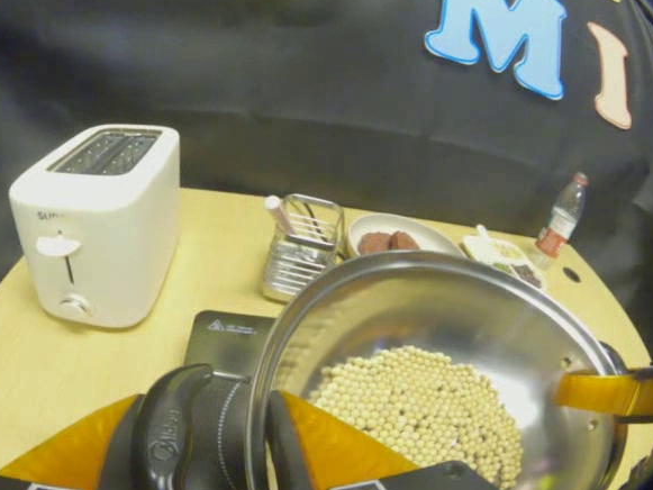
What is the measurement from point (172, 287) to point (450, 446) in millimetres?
382

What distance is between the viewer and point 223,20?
47.7 cm

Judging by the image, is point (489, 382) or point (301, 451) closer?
point (301, 451)

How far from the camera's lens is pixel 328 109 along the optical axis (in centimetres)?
61.7

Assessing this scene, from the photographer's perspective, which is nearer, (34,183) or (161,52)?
(34,183)

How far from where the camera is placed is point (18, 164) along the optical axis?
1.511 ft

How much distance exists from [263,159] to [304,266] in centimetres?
31.4

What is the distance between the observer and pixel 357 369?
0.24 metres

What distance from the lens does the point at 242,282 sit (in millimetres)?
471

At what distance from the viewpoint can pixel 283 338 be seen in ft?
0.56

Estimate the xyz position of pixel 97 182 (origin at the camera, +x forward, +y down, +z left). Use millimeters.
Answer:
(269, -66, 201)

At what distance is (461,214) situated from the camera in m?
0.79

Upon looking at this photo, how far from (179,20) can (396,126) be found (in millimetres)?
444

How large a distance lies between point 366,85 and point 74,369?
666mm

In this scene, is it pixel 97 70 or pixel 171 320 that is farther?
pixel 97 70

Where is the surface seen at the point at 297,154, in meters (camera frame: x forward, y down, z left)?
(0.658, -0.192, 0.048)

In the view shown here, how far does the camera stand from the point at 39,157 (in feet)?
1.58

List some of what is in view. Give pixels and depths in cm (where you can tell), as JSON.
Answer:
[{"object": "wire basket", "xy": [304, 247]}, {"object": "white toaster", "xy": [99, 225], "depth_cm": 25.9}]
